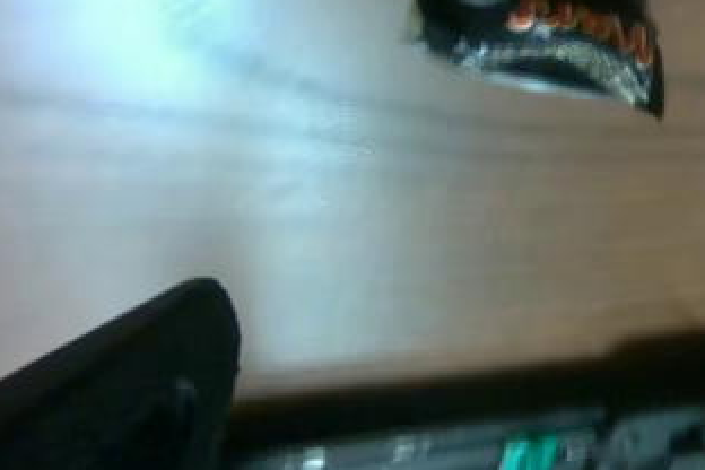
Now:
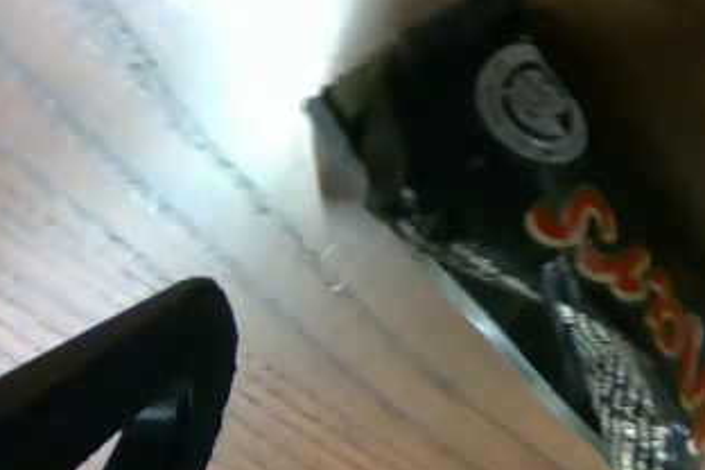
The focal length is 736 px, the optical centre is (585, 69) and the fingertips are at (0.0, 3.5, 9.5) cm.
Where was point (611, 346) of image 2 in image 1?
[587, 52]
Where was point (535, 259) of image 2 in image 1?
[523, 37]
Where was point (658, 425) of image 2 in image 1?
[624, 68]
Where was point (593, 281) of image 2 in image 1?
[551, 30]
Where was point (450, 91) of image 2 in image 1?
out of view
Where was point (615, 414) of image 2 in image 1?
[608, 77]
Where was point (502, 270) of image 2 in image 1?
[515, 49]
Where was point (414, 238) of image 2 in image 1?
[474, 61]
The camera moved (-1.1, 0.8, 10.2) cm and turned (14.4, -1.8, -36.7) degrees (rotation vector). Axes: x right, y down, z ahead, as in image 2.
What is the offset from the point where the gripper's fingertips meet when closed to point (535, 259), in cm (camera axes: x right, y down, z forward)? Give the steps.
Same point in image 1: (523, 37)
Lens distortion: small
With the camera's turn undone = (523, 37) rotated by (-14.4, 1.8, 36.7) degrees = (518, 187)
Disparity in y = 187 - 259 = -72 px
Pixels from centre = 187 - 69 = 118 px
Depth = (focal length * move down - pixels from centre * move ahead) / disparity = (736 * 0.8 - 118 * 10.2) / (-72) = (588.8 - 1203.6) / (-72) = -614.8 / (-72) = 8.5 cm
Right of the camera = (x - centre x) * depth / focal length = (535 - 585) * 8.5 / 736 = -0.6 cm
Down from the camera = (y - centre y) * depth / focal length = (259 - 69) * 8.5 / 736 = 2.2 cm
Offset = (right, down, depth) - fingertips = (-0.6, 2.2, 8.5) - (0.0, 3.5, 9.5) = (-0.6, -1.3, -1.0) cm
Between the fingers? maybe
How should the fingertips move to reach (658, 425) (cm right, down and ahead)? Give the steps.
Same point in image 1: (624, 68)
Lens distortion: small
With the camera's turn undone = (624, 68) rotated by (-14.4, 1.8, 36.7) degrees = (581, 276)
Disparity in y = 276 - 425 = -149 px
Pixels from centre = 276 - 69 = 207 px
Depth = (focal length * move down - pixels from centre * move ahead) / disparity = (736 * 0.8 - 207 * 10.2) / (-149) = (588.8 - 2111.4) / (-149) = -1522.6 / (-149) = 10.2 cm
Right of the camera = (x - centre x) * depth / focal length = (658 - 585) * 10.2 / 736 = 1.0 cm
Down from the camera = (y - centre y) * depth / focal length = (425 - 69) * 10.2 / 736 = 4.9 cm
Offset = (right, down, depth) - fingertips = (1.0, 4.9, 10.2) - (0.0, 3.5, 9.5) = (1.0, 1.4, 0.7) cm
Between the fingers? maybe
